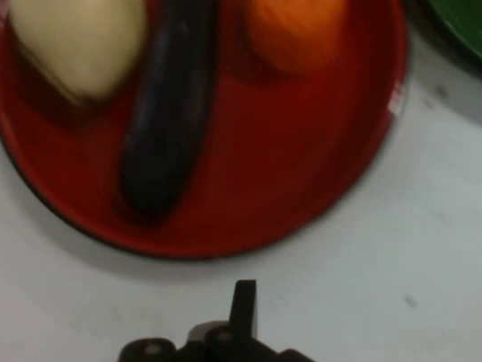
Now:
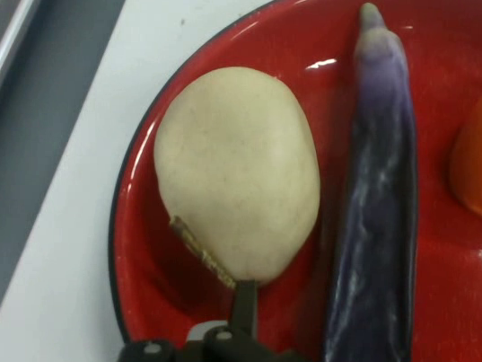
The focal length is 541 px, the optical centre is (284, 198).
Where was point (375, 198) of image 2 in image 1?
[174, 38]
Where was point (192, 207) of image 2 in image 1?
[33, 37]
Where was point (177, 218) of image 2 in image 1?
[21, 43]
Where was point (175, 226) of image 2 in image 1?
[21, 50]
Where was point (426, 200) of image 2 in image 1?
[231, 45]
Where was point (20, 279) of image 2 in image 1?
out of view
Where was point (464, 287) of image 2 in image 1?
[246, 110]
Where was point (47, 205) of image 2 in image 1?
out of view
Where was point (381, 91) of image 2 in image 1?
out of view
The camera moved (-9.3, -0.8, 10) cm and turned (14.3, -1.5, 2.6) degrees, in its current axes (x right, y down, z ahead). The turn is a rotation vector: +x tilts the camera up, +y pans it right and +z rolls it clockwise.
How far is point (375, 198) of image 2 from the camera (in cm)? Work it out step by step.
Match in image 1: (174, 38)
Lens distortion: small
Without the rotation = (174, 38) rotated by (-14.3, 1.5, -2.6) degrees = (189, 182)
Parallax in x = 189 - 375 = -186 px
Pixels from centre = 189 - 284 = -95 px
Depth = (focal length * move right - pixels from centre * move ahead) / parallax = (541 * (-9.3) - (-95) * 10) / (-186) = (-5031.3 - (-950)) / (-186) = -4081.3 / (-186) = 21.9 cm
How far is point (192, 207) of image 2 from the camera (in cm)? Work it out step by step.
Match in image 1: (33, 37)
Lens distortion: small
Without the rotation = (33, 37) rotated by (-14.3, 1.5, -2.6) degrees = (56, 188)
Parallax in x = 56 - 192 = -136 px
Pixels from centre = 56 - 284 = -228 px
Depth = (focal length * move right - pixels from centre * move ahead) / parallax = (541 * (-9.3) - (-228) * 10) / (-136) = (-5031.3 - (-2280)) / (-136) = -2751.3 / (-136) = 20.2 cm
